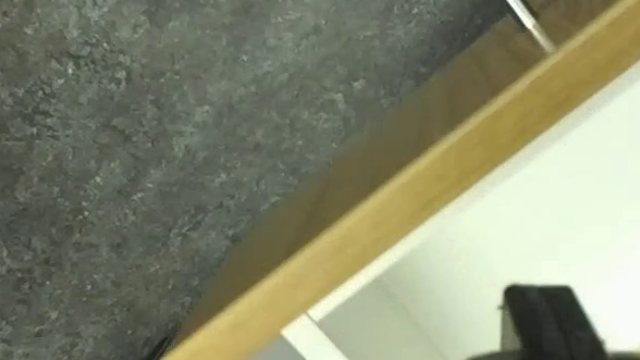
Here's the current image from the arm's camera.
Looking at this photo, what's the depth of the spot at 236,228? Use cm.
118.2
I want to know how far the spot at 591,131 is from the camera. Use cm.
35.7
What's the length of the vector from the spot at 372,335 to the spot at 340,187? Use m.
0.079
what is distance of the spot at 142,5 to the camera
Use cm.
111.7
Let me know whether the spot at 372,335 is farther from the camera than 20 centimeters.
yes
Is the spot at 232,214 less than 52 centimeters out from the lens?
no
